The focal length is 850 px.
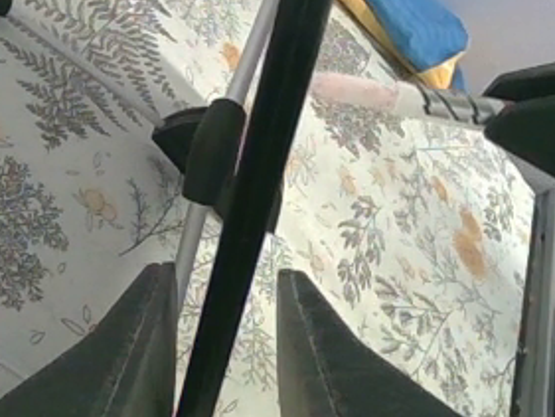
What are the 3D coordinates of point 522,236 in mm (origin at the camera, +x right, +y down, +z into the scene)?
(209, 23, 737)

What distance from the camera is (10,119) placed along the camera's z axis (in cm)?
33.0

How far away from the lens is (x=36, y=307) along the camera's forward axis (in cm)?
29.4

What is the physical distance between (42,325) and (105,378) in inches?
8.24

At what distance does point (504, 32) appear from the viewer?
84.9cm

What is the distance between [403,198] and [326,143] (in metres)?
0.08

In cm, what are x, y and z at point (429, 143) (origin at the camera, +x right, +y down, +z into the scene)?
(12.0, -5.2, 67.9)

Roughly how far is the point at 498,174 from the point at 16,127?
536mm

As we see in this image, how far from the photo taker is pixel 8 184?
1.022 feet

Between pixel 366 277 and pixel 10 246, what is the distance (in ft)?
0.79

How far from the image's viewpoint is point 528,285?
2.278ft

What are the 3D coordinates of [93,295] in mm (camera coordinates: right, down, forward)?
(-69, 32, 318)

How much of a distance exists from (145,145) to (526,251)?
43.5 centimetres

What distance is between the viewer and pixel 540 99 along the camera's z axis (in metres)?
0.24

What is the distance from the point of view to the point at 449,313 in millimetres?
551

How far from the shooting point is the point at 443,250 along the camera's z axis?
1.940 feet

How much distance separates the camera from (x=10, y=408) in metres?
0.09

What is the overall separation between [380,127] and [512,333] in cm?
17.3
